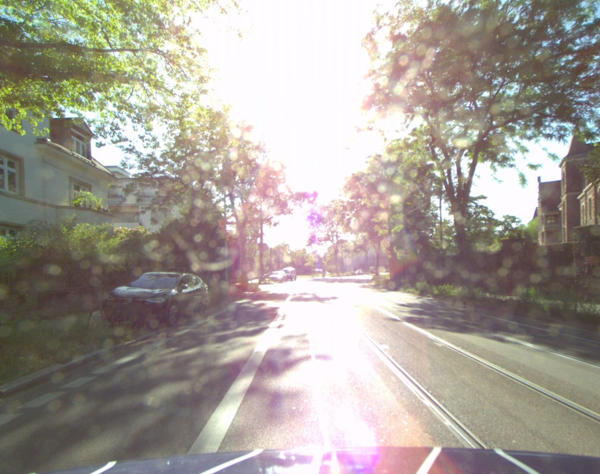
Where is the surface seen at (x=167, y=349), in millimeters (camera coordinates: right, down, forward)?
(-3028, 2608, 8000)

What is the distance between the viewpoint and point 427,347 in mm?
6993

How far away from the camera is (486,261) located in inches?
754

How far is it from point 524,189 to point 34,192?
24253 millimetres

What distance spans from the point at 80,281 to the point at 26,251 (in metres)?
2.47

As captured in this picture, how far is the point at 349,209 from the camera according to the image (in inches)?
1858

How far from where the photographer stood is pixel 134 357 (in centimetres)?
727

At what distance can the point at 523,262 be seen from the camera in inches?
624

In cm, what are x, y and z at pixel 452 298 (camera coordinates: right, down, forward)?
(710, 285, 1545)

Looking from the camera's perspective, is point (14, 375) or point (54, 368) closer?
point (14, 375)

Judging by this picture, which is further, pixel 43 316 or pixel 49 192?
pixel 49 192

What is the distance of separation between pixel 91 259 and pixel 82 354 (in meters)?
9.17

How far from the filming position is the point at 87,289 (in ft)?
44.7

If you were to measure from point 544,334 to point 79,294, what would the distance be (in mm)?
14817

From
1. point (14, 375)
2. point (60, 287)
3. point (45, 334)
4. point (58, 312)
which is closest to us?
point (14, 375)

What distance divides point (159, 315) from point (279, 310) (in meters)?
5.75

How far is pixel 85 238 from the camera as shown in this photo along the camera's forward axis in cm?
1841

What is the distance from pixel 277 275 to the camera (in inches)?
1709

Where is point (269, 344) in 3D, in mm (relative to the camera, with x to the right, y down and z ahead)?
(-681, 2480, 7805)

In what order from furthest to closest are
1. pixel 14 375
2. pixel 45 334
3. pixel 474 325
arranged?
pixel 474 325 → pixel 45 334 → pixel 14 375

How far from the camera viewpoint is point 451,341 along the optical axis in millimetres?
7554

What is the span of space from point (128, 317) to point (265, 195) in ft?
81.8

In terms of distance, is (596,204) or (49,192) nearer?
(49,192)
